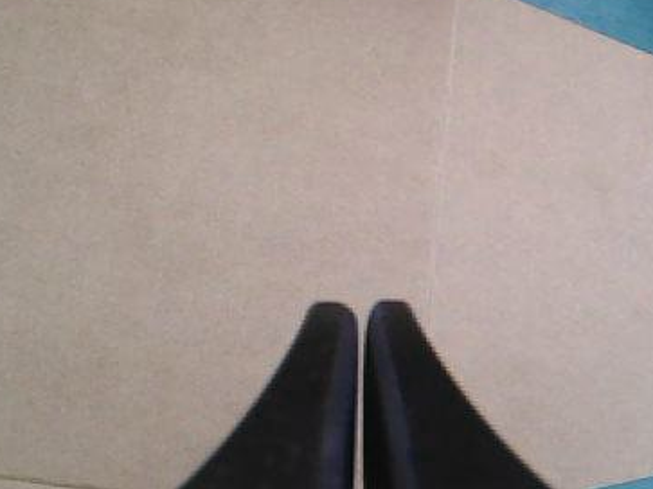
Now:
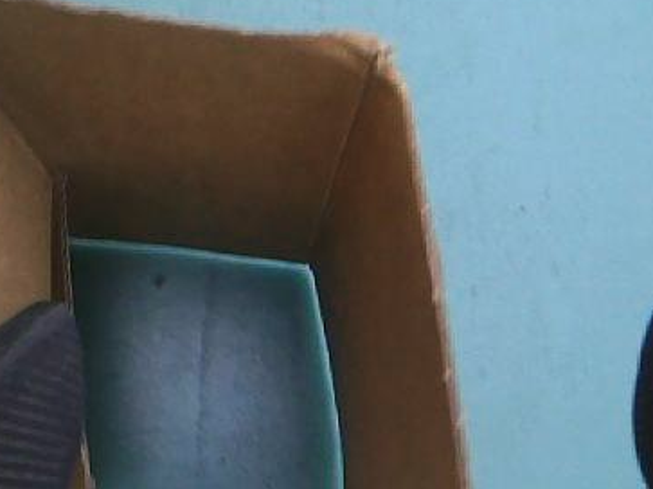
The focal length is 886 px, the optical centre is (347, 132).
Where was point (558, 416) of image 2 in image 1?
out of view
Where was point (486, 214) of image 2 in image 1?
out of view
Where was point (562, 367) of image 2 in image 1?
out of view
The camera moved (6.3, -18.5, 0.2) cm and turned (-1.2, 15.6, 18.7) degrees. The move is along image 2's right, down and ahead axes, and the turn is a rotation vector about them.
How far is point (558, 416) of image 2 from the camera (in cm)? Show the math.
Same point in image 1: out of view, so can't triangulate
Estimated depth ≈ 36.2 cm
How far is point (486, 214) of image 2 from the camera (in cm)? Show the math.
Same point in image 1: out of view, so can't triangulate
Estimated depth ≈ 39.0 cm
